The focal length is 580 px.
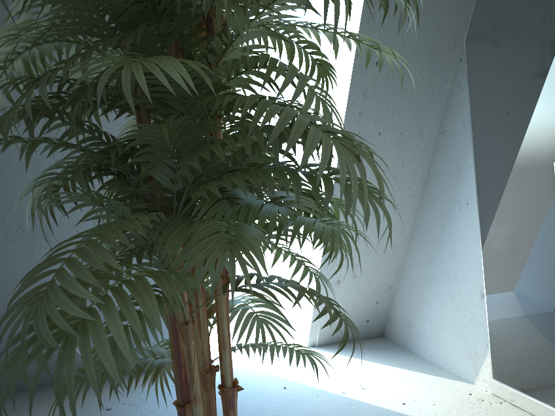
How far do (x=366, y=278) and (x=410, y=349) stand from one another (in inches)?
16.5

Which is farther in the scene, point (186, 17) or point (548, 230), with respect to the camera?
point (548, 230)

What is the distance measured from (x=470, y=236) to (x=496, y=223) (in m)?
0.19

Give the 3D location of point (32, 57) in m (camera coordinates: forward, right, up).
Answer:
(1.19, -0.51, 0.31)

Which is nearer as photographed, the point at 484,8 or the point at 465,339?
the point at 484,8

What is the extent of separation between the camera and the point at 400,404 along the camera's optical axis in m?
2.23

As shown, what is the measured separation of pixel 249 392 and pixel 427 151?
4.24 feet

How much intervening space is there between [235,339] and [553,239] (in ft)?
6.29

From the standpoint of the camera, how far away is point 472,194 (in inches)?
89.4

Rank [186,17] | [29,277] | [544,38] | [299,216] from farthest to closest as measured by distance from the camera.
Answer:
[544,38] > [186,17] > [299,216] > [29,277]

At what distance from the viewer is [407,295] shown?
2908 millimetres

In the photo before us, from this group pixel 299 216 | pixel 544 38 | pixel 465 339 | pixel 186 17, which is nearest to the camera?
pixel 299 216

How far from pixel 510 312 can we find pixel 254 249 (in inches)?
63.6

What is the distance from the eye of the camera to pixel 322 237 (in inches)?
54.5

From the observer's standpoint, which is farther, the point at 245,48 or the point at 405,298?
the point at 405,298

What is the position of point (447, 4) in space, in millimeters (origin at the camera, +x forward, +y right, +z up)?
(2125, 625, 748)

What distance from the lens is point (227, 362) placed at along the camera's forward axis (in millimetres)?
1119

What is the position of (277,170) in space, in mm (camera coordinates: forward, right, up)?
(861, 0, 56)

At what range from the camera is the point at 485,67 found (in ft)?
6.95

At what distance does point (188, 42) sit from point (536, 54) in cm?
126

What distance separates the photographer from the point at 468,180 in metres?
2.29

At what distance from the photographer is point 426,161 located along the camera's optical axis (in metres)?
2.56

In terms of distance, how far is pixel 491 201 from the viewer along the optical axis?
85.2 inches
